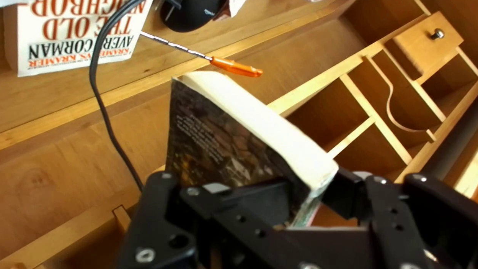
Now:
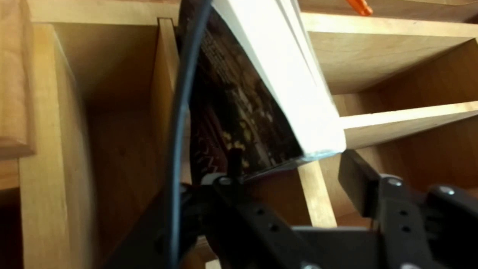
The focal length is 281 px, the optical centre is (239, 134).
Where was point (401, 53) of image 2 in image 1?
[292, 108]
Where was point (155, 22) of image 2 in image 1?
[111, 216]
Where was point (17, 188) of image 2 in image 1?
out of view
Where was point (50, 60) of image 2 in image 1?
out of view
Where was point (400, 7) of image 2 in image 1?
[284, 35]
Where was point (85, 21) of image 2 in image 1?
[64, 248]
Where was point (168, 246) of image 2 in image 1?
on the gripper
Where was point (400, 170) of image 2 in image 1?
hidden
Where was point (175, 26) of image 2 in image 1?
[126, 209]
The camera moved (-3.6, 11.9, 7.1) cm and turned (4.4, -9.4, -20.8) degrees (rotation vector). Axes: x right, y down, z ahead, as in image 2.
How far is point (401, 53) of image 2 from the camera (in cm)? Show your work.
Same point in image 1: (292, 108)
Lens distortion: small
Without the rotation = (292, 108) rotated by (-4.4, 9.4, 20.8) degrees = (343, 158)
Parallax in y = 158 - 53 = 105 px
Pixels from centre = 158 - 134 = 24 px
Depth = (focal length * move down - pixels from centre * move ahead) / parallax = (281 * 11.9 - 24 * 7.1) / 105 = (3343.9 - 170.4) / 105 = 3173.5 / 105 = 30.2 cm
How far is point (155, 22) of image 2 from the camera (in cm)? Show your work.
Same point in image 1: (111, 216)
Lens distortion: small
Without the rotation = (111, 216) rotated by (-4.4, 9.4, 20.8) degrees = (138, 192)
Parallax in y = 192 - 22 = 170 px
Pixels from centre = 192 - 134 = 58 px
Depth = (focal length * move down - pixels from centre * move ahead) / parallax = (281 * 11.9 - 58 * 7.1) / 170 = (3343.9 - 411.8) / 170 = 2932.1 / 170 = 17.2 cm
